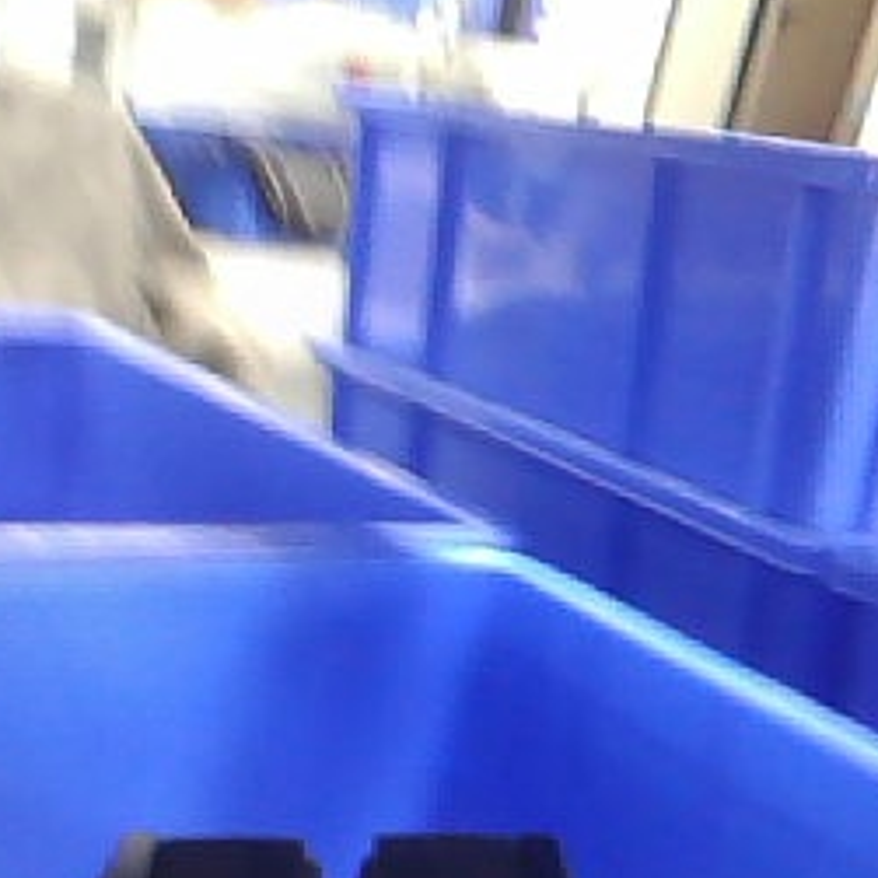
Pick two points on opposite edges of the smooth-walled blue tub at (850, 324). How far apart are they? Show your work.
Real span ≈ 15.0 cm
Opposite edges: (825, 530), (872, 159)
Span in the image = √((872 − 825)² + (530 − 159)²) = 374 px
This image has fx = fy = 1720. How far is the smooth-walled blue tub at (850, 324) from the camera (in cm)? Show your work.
Depth = focal length × real span ÷ span in the image = 1720 × 15.0 ÷ 374 = 69.0 cm
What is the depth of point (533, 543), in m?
0.857
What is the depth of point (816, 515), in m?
0.704
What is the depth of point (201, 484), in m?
0.815
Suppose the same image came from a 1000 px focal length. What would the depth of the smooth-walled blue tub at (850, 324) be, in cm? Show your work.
Depth = focal length × real span ÷ span in the image = 1000 × 15.0 ÷ 374 = 40.1 cm
